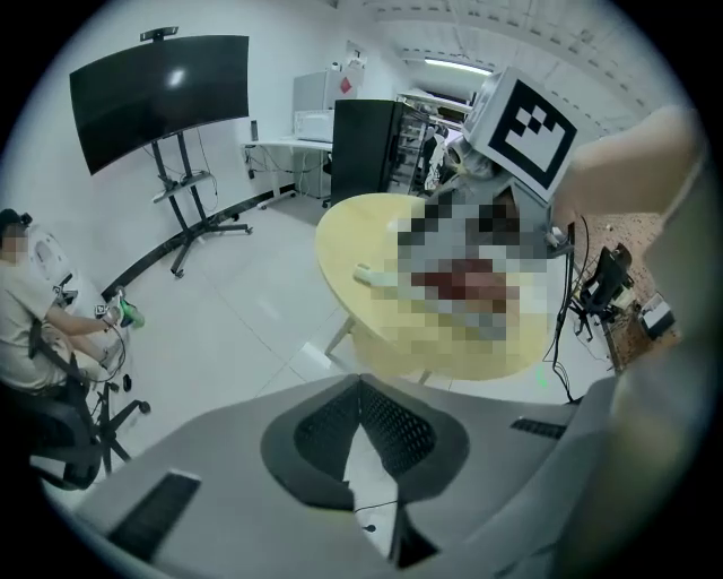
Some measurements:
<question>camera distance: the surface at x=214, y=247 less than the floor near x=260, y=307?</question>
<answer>Nope</answer>
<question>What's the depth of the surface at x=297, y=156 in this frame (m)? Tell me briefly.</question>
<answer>Close to 2.65 m.</answer>
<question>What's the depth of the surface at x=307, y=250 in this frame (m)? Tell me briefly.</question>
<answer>Roughly 2.01 m.</answer>
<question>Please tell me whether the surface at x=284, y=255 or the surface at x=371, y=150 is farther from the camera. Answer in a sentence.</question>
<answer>I think the surface at x=284, y=255.</answer>
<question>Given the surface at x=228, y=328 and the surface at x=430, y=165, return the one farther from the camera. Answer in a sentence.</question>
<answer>The surface at x=430, y=165 is the farther one.</answer>
